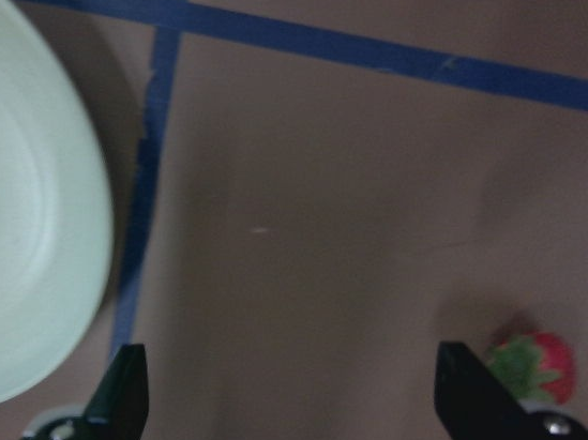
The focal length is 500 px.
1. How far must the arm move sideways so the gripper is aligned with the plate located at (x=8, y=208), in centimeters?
left 11.5 centimeters
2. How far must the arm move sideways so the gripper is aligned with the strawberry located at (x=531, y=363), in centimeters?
right 9.4 centimeters
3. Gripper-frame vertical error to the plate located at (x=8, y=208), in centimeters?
up 4.0 centimeters
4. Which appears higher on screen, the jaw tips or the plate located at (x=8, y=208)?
the plate located at (x=8, y=208)
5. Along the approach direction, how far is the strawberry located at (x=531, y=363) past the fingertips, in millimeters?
32 millimeters
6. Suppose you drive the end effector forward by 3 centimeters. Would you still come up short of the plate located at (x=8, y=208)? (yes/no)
yes
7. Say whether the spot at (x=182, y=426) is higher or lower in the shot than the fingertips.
lower
